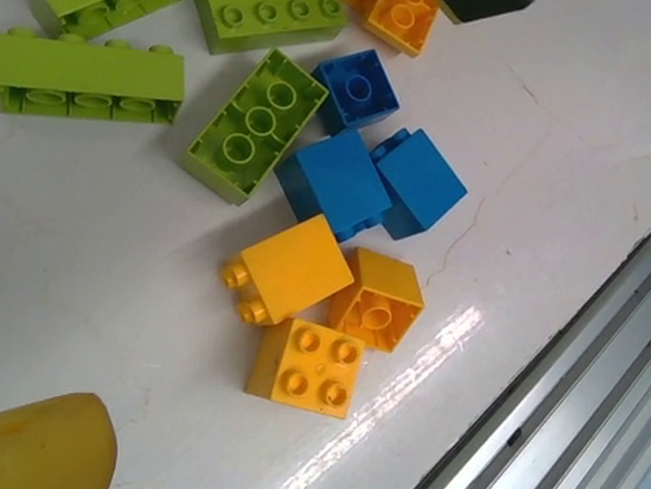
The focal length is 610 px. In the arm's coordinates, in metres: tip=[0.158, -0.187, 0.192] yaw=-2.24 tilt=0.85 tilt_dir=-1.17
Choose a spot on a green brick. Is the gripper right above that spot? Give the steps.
Green brick: pixel (65, 75)
Where the gripper would land: (202, 390)
Gap right in the image ≈ -0.063 m
Gap up in the image ≈ 0.110 m
Image right, in the arm's axes = (cos(yaw), sin(yaw)) = (cos(-2.24), sin(-2.24)) = (-0.620, -0.784)
Image up, in the arm's axes = (-sin(yaw), cos(yaw)) = (0.784, -0.620)
Move = gap right * image right + gap up * image up = -0.063 * (-0.620, -0.784) + 0.110 * (0.784, -0.620) = (0.125, -0.019) m
Goal = tip + move = (0.158, -0.187) + (0.125, -0.019) = (0.283, -0.206) m
Distance to move = sqrt(0.125^2 + (-0.019)^2) = 0.126 m
Lined up (within 0.02 m)? 0.126 >= 0.02, so no
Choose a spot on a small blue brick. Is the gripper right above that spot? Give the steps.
Small blue brick: pixel (357, 81)
Where the gripper would land: (202, 390)
Gap right in the image ≈ 0.055 m
Gap up in the image ≈ 0.138 m
Image right, in the arm's axes = (cos(yaw), sin(yaw)) = (cos(-2.24), sin(-2.24)) = (-0.620, -0.784)
Image up, in the arm's axes = (-sin(yaw), cos(yaw)) = (0.784, -0.620)
Move = gap right * image right + gap up * image up = 0.055 * (-0.620, -0.784) + 0.138 * (0.784, -0.620) = (0.074, -0.129) m
Goal = tip + move = (0.158, -0.187) + (0.074, -0.129) = (0.232, -0.316) m
Distance to move = sqrt(0.074^2 + (-0.129)^2) = 0.149 m
Lined up (within 0.02 m)? 0.149 >= 0.02, so no
